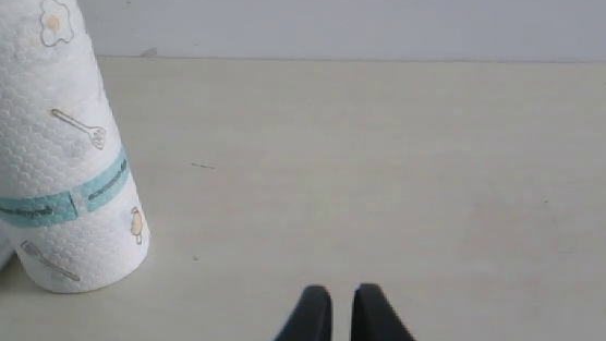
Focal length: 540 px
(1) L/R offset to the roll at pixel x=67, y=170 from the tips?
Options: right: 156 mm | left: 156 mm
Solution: left: 156 mm
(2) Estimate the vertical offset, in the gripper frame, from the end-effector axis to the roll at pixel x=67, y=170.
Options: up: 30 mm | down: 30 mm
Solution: down: 30 mm
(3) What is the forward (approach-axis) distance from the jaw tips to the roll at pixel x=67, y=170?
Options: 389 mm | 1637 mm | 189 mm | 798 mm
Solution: 189 mm
